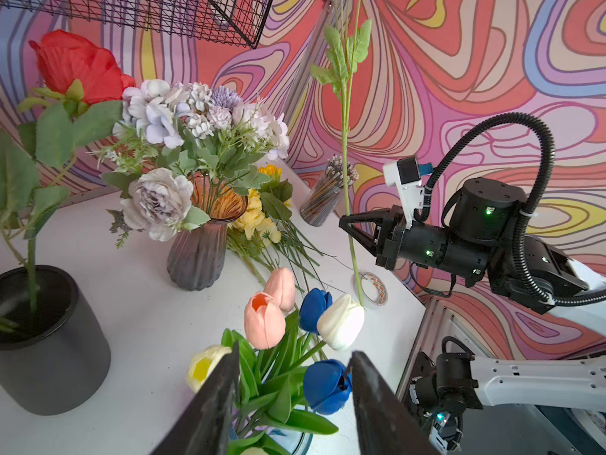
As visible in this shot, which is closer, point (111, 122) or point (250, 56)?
point (111, 122)

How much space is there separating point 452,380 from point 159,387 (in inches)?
19.93

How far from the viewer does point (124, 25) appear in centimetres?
39.7

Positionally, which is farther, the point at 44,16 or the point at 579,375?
the point at 579,375

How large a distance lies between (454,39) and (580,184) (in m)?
0.380

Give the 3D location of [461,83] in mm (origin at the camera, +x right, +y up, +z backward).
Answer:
(353, 303, -582)

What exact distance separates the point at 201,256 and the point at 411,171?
348 mm

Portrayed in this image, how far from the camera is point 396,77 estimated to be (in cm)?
65.2

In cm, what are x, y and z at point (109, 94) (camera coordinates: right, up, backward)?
(-19.0, 12.2, -24.0)

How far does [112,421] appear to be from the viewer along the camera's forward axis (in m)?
0.340

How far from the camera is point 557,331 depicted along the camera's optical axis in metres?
0.665

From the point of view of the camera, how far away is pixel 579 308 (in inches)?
13.16

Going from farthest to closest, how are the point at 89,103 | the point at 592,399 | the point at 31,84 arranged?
the point at 592,399, the point at 31,84, the point at 89,103

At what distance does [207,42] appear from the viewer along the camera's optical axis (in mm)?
516

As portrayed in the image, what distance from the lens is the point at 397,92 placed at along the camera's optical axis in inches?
26.05

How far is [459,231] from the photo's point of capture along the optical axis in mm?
351

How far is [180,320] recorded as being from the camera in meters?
0.450

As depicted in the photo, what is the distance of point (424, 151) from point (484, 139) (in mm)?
126

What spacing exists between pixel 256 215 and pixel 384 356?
1.386 feet

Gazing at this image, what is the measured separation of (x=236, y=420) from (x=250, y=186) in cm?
27.1

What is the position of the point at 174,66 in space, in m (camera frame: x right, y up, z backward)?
(-0.260, 0.302, -0.498)

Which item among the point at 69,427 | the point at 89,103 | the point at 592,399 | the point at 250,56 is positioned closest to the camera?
the point at 89,103

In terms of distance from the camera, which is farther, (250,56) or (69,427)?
(250,56)
